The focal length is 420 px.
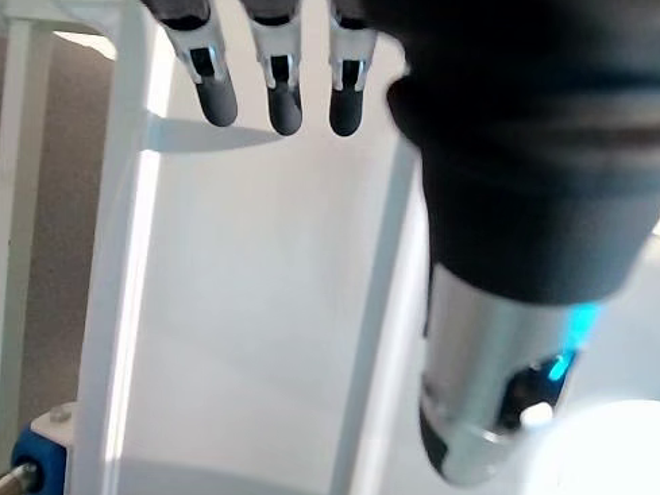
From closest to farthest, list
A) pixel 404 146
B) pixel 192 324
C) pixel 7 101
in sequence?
pixel 404 146 < pixel 192 324 < pixel 7 101

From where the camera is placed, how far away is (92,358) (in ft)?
0.682

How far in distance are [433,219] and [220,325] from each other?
0.138m

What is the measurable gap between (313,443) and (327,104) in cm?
14.0

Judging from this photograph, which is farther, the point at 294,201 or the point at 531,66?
the point at 294,201

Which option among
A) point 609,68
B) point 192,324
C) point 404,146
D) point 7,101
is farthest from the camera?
point 7,101

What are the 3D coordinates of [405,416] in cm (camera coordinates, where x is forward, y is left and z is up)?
(16.6, -3.0, -6.8)

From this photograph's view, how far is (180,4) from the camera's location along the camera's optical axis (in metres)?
0.108

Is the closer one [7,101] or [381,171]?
[381,171]

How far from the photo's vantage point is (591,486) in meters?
0.174

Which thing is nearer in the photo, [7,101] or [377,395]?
[377,395]

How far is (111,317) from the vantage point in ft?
0.650

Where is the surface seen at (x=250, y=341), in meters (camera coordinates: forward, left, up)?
(0.180, 0.035, -0.041)

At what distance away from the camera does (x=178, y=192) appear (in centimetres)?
18.6

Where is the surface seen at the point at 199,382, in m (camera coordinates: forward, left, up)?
(0.186, 0.059, -0.061)

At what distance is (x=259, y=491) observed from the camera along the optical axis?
181 millimetres

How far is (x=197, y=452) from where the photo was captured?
18.7 cm

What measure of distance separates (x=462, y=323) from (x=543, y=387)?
18 millimetres

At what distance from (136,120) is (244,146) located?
1.95 inches

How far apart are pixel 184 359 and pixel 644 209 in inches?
7.05

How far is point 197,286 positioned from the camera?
0.608 ft

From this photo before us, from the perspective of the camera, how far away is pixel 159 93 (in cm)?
18.4

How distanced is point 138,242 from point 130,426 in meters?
0.088
